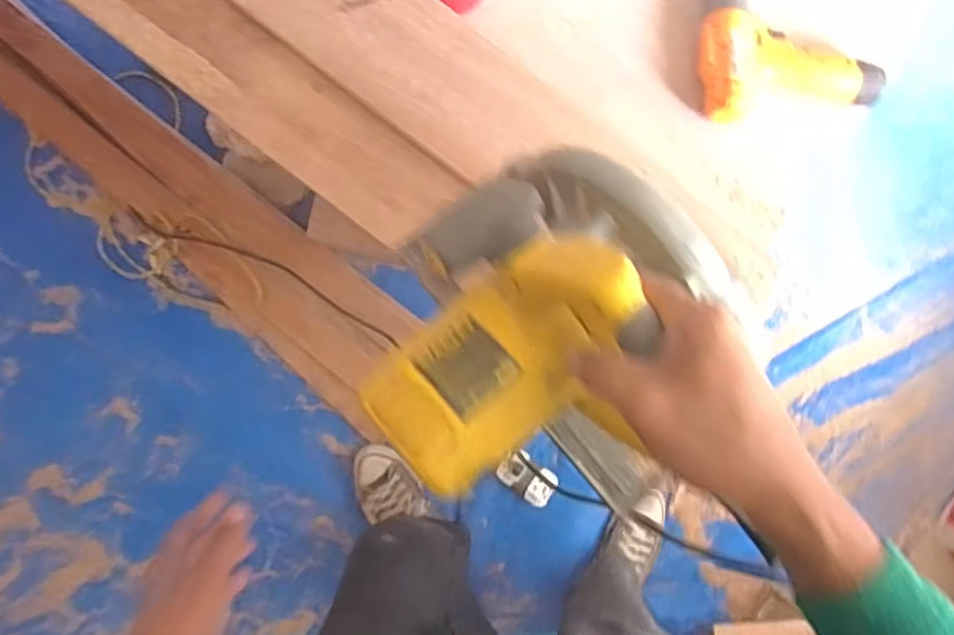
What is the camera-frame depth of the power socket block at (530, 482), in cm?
133.1
